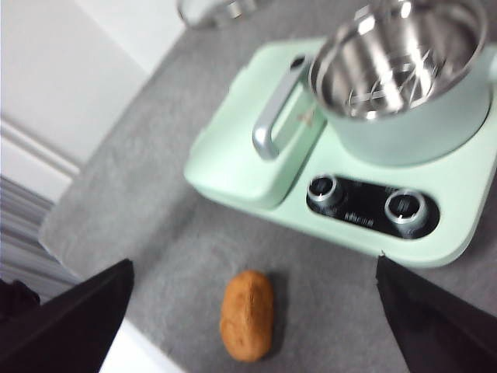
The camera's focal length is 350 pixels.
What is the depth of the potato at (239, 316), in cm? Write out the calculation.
Actual span ~ 5.7 cm
Opposite edges: (220, 316), (272, 316)
Span in pixels = 272 - 220 = 52 px
Depth = focal length * actual span / span in pixels = 350 * 5.7 / 52 = 38.4 cm
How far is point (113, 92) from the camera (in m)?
1.493
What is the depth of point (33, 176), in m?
1.369
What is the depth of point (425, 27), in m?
0.328
